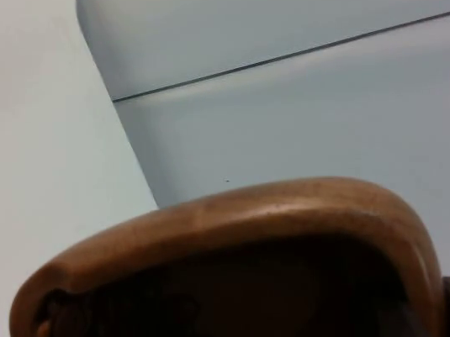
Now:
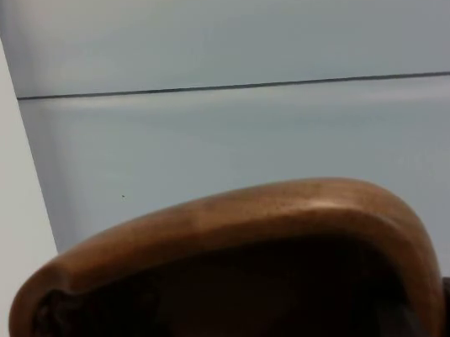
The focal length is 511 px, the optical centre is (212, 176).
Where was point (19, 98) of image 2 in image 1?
[114, 100]
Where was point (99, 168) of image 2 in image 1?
[199, 156]
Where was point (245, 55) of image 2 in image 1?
[334, 9]
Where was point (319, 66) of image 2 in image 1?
[422, 4]
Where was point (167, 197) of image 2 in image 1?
[272, 175]
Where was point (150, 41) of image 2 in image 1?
[229, 16]
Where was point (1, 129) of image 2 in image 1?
[100, 132]
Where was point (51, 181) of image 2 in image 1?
[156, 176]
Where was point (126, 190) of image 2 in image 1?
[229, 174]
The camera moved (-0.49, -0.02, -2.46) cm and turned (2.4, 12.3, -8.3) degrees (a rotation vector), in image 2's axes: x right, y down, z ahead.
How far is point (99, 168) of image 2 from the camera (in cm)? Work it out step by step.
Same point in image 1: (199, 156)
Lens distortion: small
Corrected for the turn = (199, 156) rotated by (-2.4, -12.3, 8.3) degrees = (89, 167)
Disparity in x = 89 - 99 = -10 px
Pixels from centre = 89 - 212 = -123 px
Depth = (focal length × move right - pixels from centre × move ahead) / disparity = (511 × (-0.49) - (-123) × (-2.46)) / (-10) = (-250.39 - 302.58) / (-10) = -552.97 / (-10) = 55.3 cm
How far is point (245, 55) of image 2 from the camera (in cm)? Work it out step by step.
Same point in image 1: (334, 9)
Lens distortion: small
Corrected for the turn = (334, 9) rotated by (-2.4, -12.3, 8.3) degrees = (242, 48)
Disparity in y = 48 - 55 = -7 px, too small to triangulate
Depth ≈ 46.3 cm
